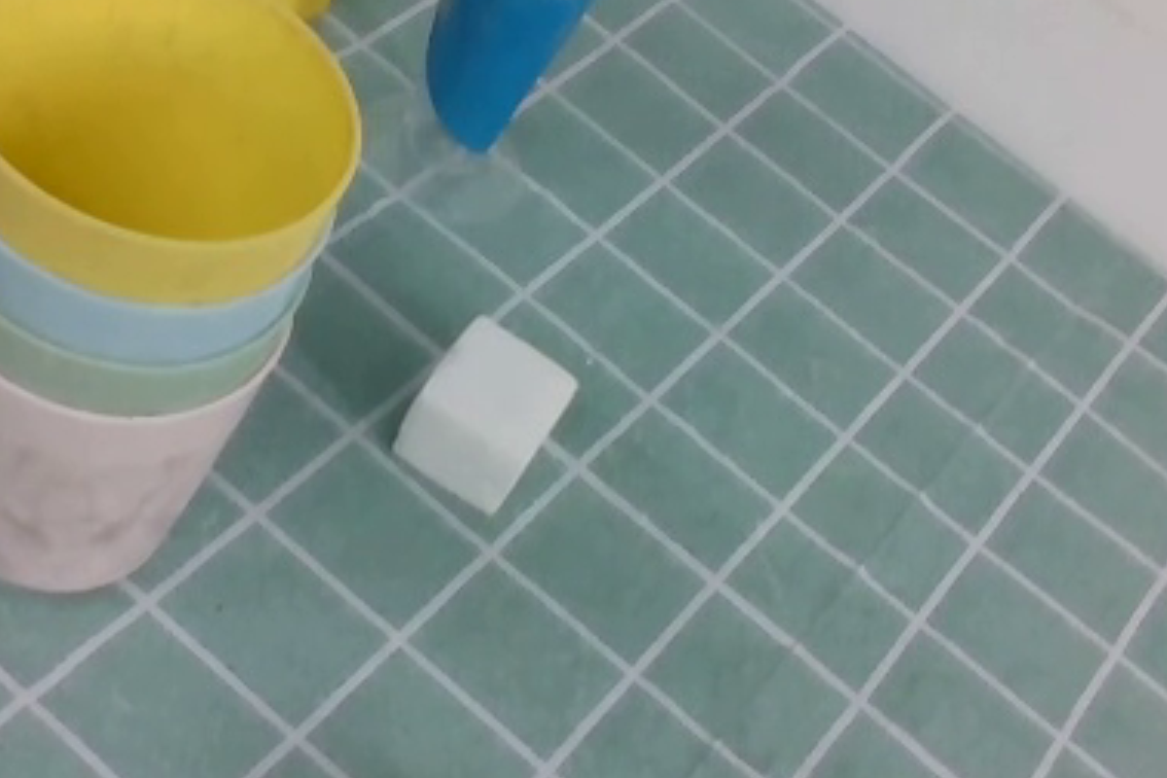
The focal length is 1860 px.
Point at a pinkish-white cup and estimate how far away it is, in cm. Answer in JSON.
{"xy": [63, 480], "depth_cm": 40.4}
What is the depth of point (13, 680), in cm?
43.9
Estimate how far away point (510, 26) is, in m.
0.526
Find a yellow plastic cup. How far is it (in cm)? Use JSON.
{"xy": [155, 121], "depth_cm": 39.6}
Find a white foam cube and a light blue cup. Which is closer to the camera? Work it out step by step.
White foam cube: pixel (483, 409), depth ≈ 48.6 cm
Light blue cup: pixel (106, 307), depth ≈ 35.0 cm
Comparison: 35.0 < 48.6
Closer to the camera: light blue cup
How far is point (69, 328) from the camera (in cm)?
35.6
